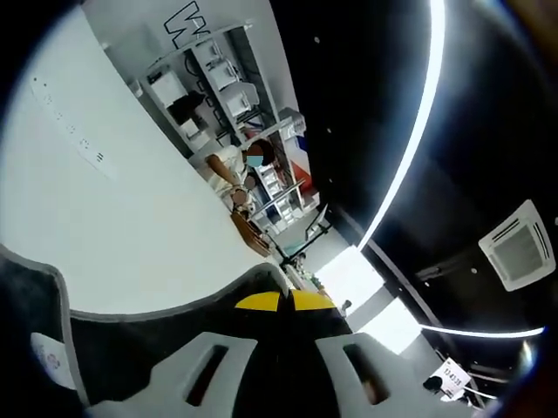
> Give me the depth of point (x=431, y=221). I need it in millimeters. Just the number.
2261
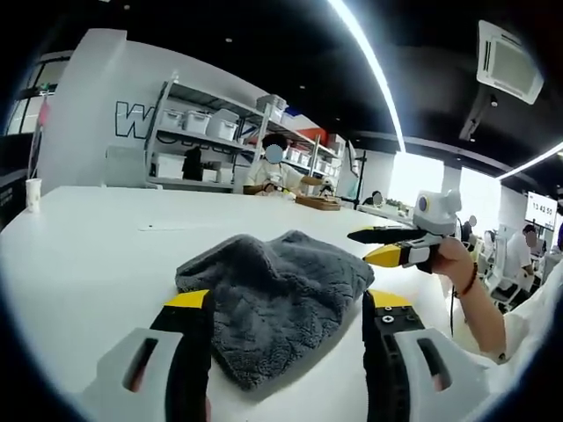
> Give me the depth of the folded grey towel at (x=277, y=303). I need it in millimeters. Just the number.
174
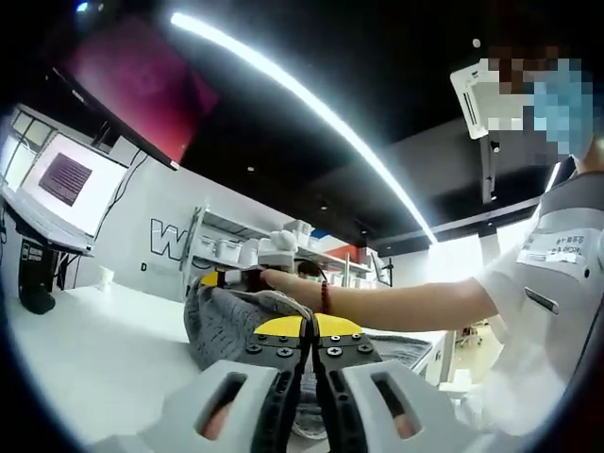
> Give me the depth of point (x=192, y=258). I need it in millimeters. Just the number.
2410
